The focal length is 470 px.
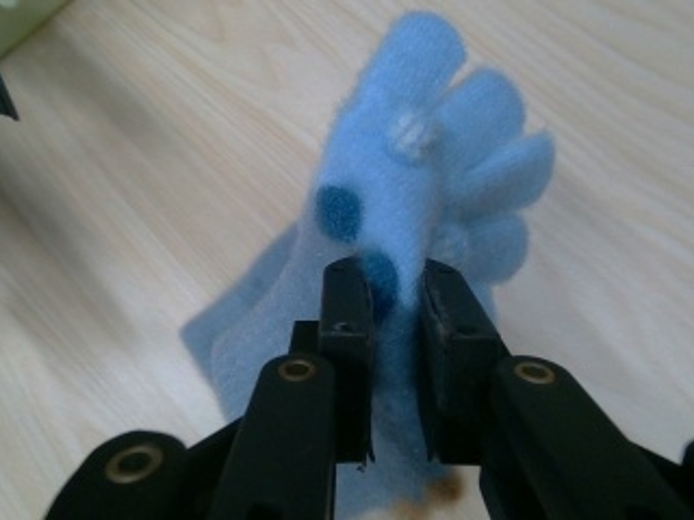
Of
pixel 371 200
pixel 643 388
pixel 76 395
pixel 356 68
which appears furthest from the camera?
pixel 356 68

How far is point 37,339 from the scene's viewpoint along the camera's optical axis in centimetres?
20.9

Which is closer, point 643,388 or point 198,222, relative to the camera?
point 643,388

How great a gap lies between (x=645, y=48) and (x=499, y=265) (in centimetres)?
15.9

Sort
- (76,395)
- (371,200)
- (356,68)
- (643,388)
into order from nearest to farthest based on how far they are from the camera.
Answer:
1. (371,200)
2. (643,388)
3. (76,395)
4. (356,68)

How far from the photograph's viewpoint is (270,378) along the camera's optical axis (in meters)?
0.063

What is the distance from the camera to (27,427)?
19.9cm

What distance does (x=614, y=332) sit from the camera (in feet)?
0.606

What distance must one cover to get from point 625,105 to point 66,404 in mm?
275

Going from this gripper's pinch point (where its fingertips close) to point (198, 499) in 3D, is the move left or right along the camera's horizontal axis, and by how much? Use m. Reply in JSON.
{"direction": "left", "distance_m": 0.024}

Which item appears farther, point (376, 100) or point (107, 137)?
point (107, 137)

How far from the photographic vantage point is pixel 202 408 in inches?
7.64

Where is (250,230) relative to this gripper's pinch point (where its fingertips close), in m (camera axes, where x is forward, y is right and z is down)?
(0.098, -0.050, -0.020)

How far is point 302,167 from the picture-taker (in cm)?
21.4

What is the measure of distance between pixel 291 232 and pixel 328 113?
59 millimetres

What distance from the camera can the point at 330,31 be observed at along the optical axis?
23.0 centimetres

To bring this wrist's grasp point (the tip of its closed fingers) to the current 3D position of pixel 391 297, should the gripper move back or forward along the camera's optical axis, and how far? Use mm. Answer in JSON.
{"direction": "back", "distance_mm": 24}

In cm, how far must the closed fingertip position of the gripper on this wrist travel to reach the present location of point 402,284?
2.5

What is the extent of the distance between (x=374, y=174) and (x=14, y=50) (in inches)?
10.33

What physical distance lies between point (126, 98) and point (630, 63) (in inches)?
9.33

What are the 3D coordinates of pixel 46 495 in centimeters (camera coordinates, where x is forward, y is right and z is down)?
(19.2, -12.5, 9.8)

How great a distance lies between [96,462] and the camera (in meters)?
0.051

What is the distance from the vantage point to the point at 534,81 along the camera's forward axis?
212 mm

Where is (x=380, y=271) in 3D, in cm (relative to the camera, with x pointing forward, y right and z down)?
(8.9, 0.6, 0.2)

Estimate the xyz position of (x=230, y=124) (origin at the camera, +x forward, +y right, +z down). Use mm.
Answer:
(224, -55, -65)

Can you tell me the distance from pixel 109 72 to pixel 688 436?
302mm

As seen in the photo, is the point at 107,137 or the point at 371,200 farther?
the point at 107,137
